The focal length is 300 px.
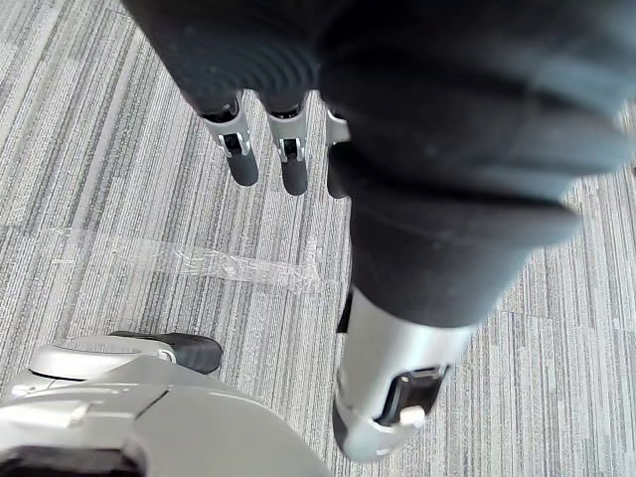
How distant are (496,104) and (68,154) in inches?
29.19

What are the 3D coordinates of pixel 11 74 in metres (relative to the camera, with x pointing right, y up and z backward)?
(-0.590, 0.324, -0.552)

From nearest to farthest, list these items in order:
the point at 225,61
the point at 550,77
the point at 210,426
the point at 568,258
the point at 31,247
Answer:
the point at 550,77 → the point at 225,61 → the point at 210,426 → the point at 31,247 → the point at 568,258

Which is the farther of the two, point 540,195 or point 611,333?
point 611,333

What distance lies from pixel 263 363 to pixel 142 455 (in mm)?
471

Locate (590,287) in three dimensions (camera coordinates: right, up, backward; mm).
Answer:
(895, -136, -1026)

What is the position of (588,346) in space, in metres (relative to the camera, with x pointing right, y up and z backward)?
(0.841, -0.318, -0.970)

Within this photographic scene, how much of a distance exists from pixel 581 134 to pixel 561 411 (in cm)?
116.2

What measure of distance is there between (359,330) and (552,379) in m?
1.099

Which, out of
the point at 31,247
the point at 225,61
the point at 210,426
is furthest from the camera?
the point at 31,247

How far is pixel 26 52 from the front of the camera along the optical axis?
567 millimetres

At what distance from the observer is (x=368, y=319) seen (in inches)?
2.43

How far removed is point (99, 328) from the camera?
0.521 meters

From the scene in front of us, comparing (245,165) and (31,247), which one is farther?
(31,247)

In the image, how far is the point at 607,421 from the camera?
0.950 metres

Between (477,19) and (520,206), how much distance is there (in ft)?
0.080

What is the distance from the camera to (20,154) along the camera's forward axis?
0.533m

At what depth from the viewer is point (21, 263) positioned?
1.661 feet

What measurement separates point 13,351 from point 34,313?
0.209 ft

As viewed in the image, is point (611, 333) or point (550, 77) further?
point (611, 333)

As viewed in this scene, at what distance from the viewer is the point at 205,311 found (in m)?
0.570

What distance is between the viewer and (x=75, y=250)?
0.534m

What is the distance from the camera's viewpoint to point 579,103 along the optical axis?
0.038 meters
